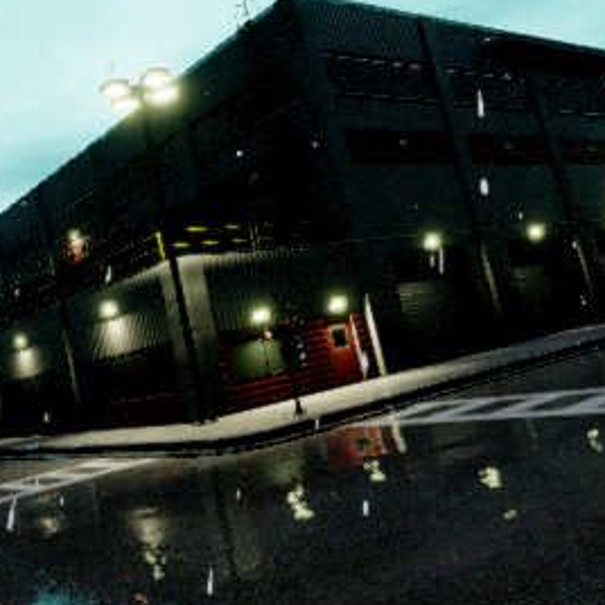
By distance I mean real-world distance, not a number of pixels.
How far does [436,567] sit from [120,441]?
1454 centimetres

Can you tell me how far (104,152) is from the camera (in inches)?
1516

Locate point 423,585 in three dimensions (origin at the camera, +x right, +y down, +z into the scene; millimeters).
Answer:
(812, 2075, 5880)

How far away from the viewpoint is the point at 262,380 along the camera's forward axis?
23.1 meters

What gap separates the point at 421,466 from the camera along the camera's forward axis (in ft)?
34.8

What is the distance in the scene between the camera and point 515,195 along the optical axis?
1414 inches

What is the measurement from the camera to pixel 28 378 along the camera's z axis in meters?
30.1

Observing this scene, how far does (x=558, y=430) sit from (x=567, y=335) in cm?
2139

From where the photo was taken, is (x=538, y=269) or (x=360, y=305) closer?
(x=360, y=305)

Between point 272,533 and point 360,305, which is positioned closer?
point 272,533

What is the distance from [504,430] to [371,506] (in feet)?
14.9

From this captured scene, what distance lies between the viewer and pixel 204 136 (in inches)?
1285

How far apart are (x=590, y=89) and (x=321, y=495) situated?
40245 mm

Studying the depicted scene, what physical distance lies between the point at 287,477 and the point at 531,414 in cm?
478

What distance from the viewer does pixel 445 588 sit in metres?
5.78

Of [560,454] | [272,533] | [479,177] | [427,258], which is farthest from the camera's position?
[479,177]

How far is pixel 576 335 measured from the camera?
30.9 m

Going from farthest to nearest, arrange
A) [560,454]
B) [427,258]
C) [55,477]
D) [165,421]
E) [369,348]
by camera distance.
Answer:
[427,258], [369,348], [165,421], [55,477], [560,454]

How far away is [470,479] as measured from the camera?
9.29 meters

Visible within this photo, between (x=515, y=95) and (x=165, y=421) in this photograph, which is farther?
(x=515, y=95)

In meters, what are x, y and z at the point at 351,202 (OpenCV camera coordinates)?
(1.57, -3.76, 27.45)

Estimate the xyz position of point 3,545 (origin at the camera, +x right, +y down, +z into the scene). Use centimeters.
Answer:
(-411, 333, 956)

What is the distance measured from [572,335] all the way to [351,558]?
2654 cm
